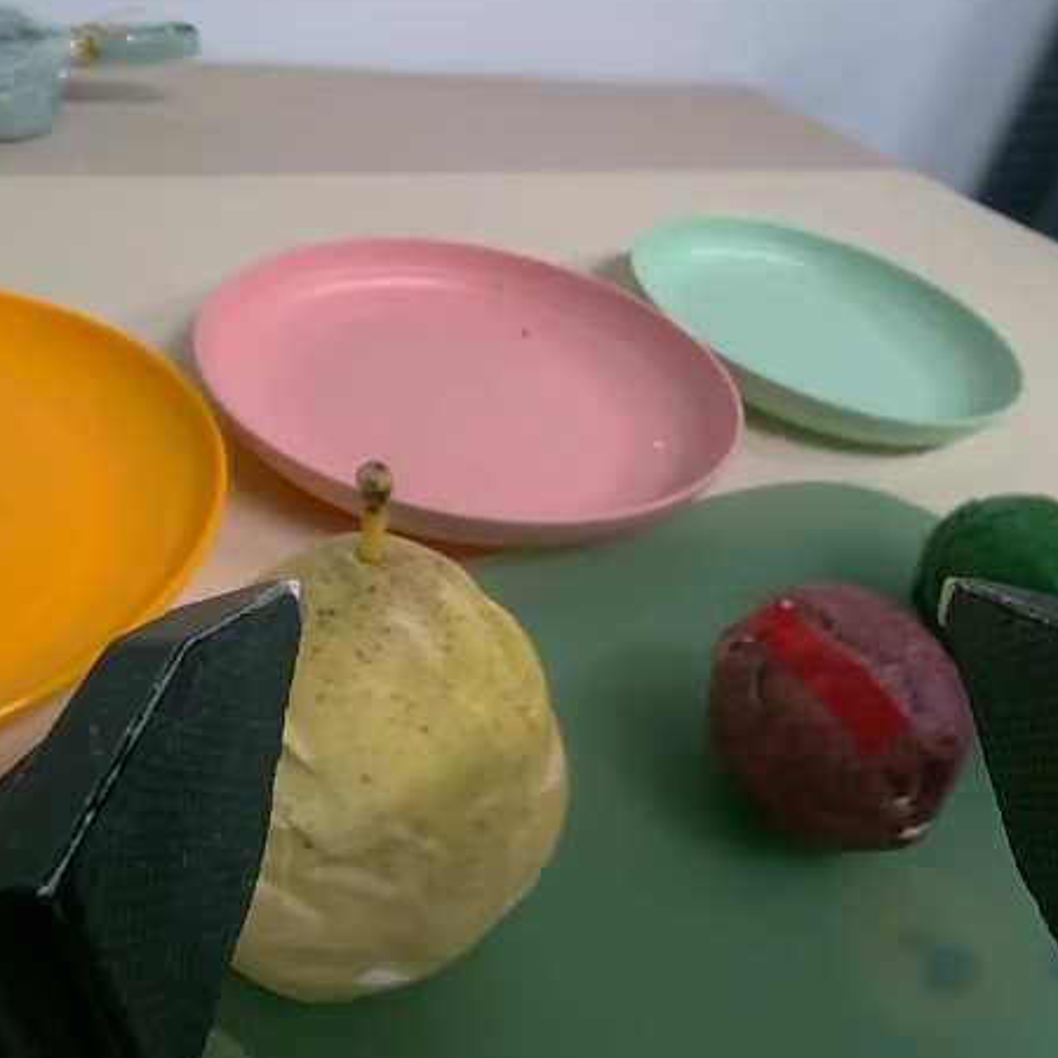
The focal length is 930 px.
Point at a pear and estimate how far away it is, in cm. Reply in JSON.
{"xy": [405, 777], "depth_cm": 13.0}
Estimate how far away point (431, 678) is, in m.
0.134
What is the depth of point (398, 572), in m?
0.139
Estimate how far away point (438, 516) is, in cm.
25.0
